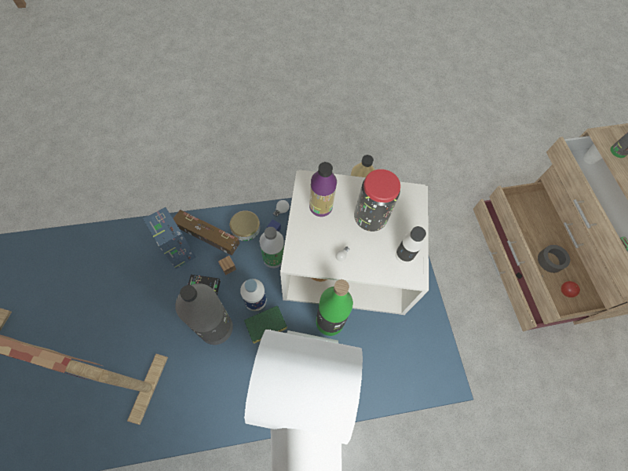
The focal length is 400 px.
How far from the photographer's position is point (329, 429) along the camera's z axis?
439 millimetres

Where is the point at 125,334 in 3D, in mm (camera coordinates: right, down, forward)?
(-488, 257, 1047)

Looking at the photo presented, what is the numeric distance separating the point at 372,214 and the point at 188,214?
0.56 metres

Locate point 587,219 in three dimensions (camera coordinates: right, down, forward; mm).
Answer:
(983, -58, 1455)

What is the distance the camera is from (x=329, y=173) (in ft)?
2.72

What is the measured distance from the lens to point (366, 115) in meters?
2.21

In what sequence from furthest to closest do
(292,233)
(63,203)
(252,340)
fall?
(63,203)
(252,340)
(292,233)

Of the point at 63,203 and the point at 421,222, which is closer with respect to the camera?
the point at 421,222

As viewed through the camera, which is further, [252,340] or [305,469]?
[252,340]

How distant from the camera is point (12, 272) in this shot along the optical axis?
1.10 meters

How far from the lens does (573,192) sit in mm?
1501

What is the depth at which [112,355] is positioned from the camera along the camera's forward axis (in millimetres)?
1023

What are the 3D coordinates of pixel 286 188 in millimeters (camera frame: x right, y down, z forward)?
(-137, -234, 1994)

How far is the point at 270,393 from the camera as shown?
0.43 metres

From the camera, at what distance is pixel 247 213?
46.23 inches

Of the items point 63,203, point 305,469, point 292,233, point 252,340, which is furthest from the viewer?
point 63,203

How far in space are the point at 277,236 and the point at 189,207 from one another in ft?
3.40

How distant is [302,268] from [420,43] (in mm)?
2112

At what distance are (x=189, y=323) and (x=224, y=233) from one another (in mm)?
358

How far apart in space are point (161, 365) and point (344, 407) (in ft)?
2.37

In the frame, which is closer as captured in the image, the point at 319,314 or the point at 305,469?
the point at 305,469

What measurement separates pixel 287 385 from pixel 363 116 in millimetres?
1973

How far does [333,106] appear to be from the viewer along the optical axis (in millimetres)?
2232
